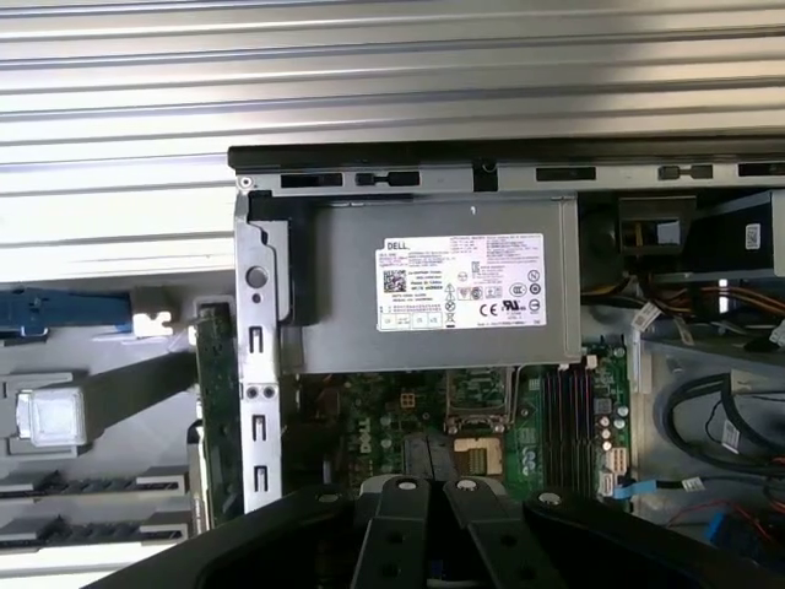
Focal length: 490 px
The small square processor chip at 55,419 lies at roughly 23.3 centimetres from the camera.
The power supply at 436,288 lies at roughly 22.3 centimetres from the camera.
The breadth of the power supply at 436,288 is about 7.8 centimetres.
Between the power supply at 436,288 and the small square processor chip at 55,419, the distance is 19.5 centimetres.
